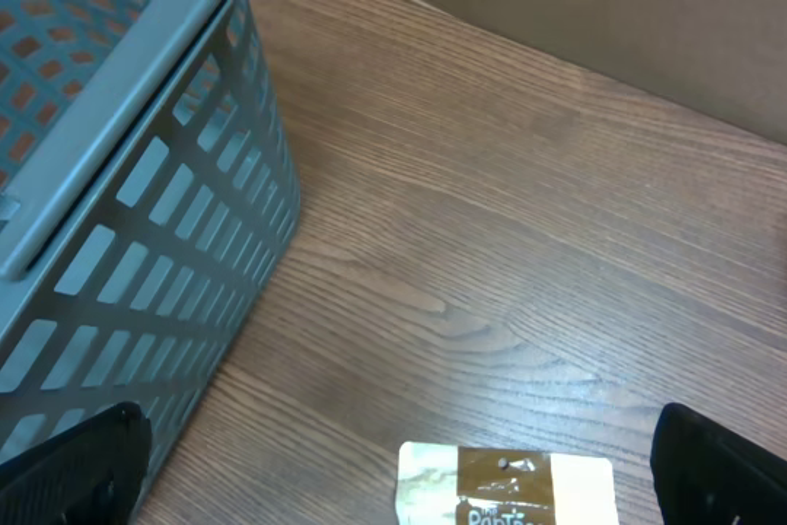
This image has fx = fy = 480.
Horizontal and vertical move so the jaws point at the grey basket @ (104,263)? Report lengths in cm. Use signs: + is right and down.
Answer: [-10.0, -0.1]
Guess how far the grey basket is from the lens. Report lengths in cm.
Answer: 16.2
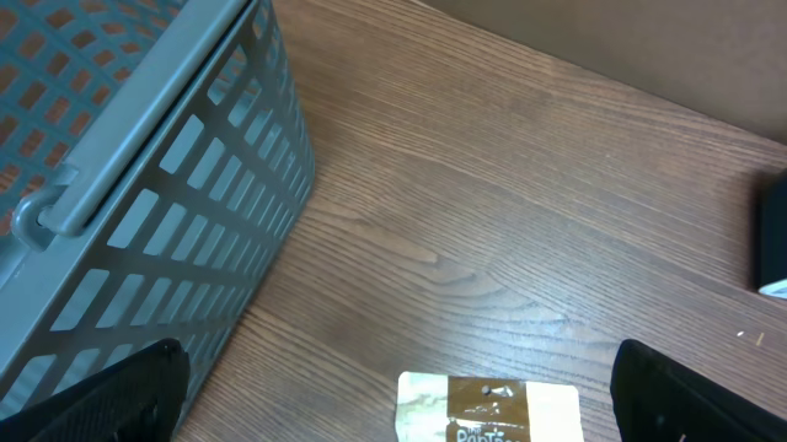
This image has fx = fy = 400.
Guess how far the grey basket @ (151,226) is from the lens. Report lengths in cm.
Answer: 16.5
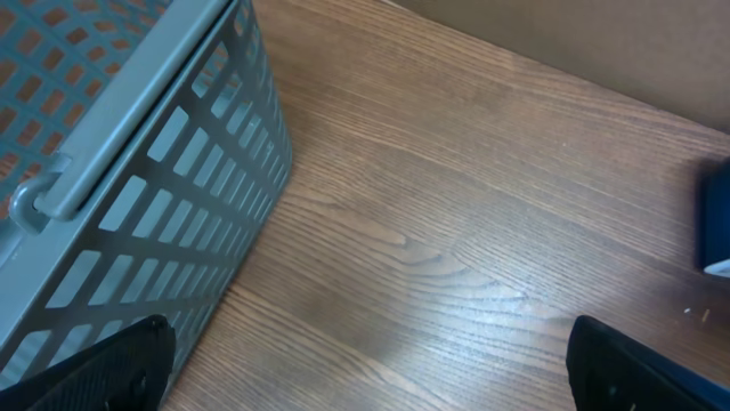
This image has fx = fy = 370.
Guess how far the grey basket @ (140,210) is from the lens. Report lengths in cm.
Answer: 16.5
